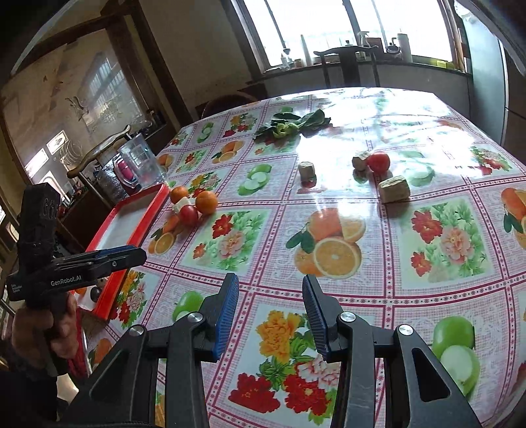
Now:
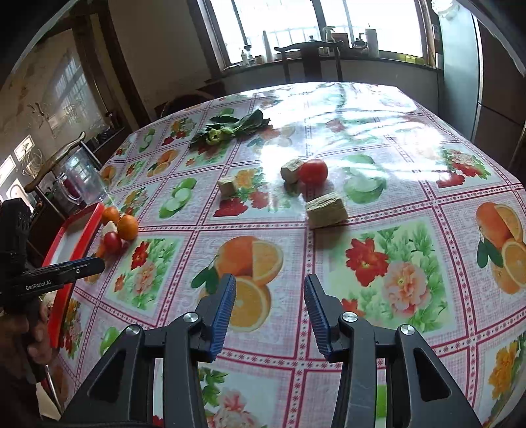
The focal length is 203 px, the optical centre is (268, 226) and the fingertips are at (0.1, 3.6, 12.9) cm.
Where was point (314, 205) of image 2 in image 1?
[386, 184]
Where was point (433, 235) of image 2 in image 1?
[471, 209]
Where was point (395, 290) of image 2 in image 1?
[449, 246]
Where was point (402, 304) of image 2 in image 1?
[455, 255]
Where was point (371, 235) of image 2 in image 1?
[428, 208]
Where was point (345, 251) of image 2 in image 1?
[410, 219]
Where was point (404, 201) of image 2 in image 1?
[449, 185]
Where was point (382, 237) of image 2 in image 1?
[436, 210]
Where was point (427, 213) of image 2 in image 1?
[466, 193]
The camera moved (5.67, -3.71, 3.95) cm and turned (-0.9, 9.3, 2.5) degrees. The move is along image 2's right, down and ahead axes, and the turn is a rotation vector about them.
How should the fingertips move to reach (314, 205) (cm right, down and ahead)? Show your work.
Match in image 1: (386, 184)
Lens distortion: too large to triangulate
Estimated depth: about 17.3 cm
Right of the camera = (x - centre x) * depth / focal length = (314 - 268) * 17.3 / 203 = 3.9 cm
Down from the camera = (y - centre y) * depth / focal length = (205 - 226) * 17.3 / 203 = -1.8 cm
Offset = (right, down, depth) - fingertips = (3.9, -1.8, 17.3) - (0.1, 3.6, 12.9) = (3.8, -5.4, 4.4) cm
Would the fingertips close on that exact spot? no
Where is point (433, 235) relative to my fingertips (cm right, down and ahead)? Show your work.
Match in image 1: (471, 209)
Lens distortion: too large to triangulate
Estimated depth: about 12.5 cm
Right of the camera: about 13.5 cm
Down from the camera: about 0.8 cm
Offset = (right, down, depth) - fingertips = (13.5, 0.8, 12.5) - (0.1, 3.6, 12.9) = (13.4, -2.8, -0.4) cm
Would the fingertips close on that exact spot? no
